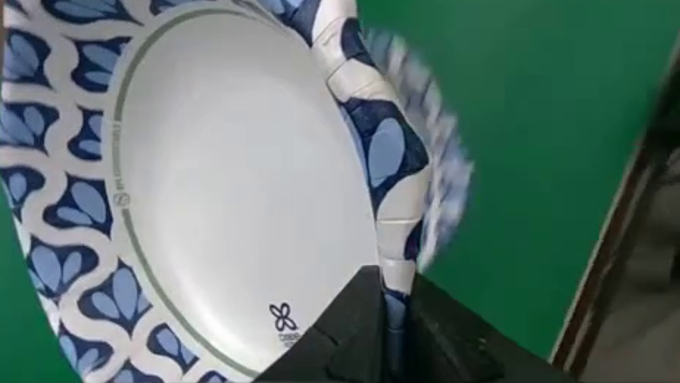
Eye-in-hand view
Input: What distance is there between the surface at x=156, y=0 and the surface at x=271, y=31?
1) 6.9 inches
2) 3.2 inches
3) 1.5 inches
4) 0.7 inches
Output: 3
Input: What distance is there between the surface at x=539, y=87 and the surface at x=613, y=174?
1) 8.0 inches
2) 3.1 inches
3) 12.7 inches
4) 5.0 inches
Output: 2
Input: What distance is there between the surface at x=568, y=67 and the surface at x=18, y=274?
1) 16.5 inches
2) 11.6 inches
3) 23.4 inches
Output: 1
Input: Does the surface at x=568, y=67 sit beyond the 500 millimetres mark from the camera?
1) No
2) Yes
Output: 1
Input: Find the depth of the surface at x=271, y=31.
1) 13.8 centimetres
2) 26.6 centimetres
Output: 1
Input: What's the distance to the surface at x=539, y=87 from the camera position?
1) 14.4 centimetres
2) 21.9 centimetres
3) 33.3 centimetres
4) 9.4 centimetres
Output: 3
